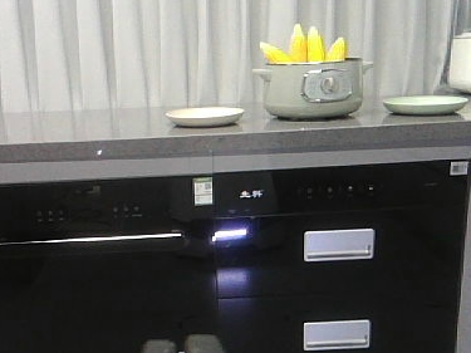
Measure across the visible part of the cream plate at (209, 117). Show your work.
Real size ~ 17.9 cm
Opposite edges: (167, 117), (241, 117)
Apparent size = 241 - 167 = 74 px
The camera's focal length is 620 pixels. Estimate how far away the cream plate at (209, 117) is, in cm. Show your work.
Distance = focal length * real size / apparent size = 620 * 17.9 / 74 = 150.0 cm
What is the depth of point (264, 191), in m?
1.428
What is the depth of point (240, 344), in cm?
153.7
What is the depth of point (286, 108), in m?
1.497
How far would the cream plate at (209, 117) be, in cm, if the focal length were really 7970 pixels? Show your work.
Distance = focal length * real size / apparent size = 7970 * 17.9 / 74 = 1927.9 cm
